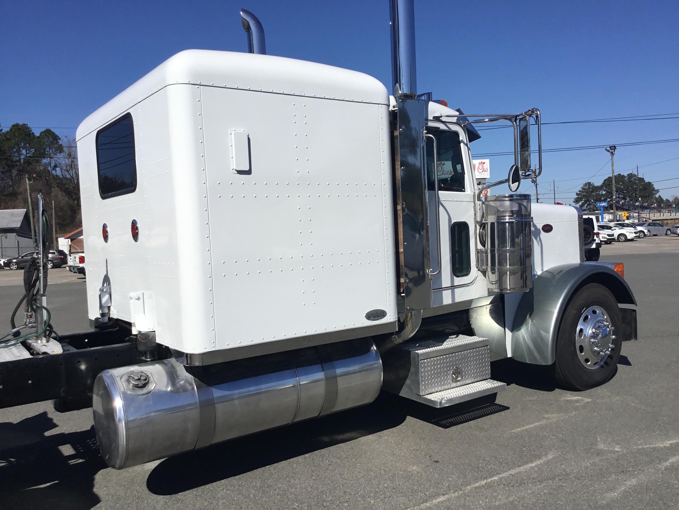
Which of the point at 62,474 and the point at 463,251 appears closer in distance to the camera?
the point at 62,474

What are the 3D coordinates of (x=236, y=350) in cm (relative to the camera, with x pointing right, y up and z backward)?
(-63, -58, -330)

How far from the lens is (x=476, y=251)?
471 cm

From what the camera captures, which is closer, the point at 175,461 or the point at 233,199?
the point at 233,199

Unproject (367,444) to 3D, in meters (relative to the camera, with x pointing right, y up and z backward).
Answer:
(0.22, -1.49, -4.23)

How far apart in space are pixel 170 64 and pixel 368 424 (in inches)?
128

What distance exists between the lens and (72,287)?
62.9ft

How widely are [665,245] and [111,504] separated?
3816 centimetres

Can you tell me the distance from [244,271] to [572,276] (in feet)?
10.8

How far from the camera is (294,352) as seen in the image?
12.2 feet

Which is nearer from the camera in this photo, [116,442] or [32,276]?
[116,442]

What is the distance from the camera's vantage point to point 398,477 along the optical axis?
3.64 metres

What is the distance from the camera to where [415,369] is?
13.7ft

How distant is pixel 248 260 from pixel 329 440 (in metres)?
1.85

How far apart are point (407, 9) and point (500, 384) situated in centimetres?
323

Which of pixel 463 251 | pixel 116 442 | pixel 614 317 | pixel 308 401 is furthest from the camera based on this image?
pixel 614 317

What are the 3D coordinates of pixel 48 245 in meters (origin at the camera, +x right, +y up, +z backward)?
(-2.19, 0.07, -4.06)

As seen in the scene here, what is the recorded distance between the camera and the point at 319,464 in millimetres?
3902

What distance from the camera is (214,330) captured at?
3197mm

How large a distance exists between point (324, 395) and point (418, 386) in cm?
85

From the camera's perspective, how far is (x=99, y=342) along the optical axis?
4527 mm

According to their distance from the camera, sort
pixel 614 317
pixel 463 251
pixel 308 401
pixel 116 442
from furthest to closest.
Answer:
1. pixel 614 317
2. pixel 463 251
3. pixel 308 401
4. pixel 116 442

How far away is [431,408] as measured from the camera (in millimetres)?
5074
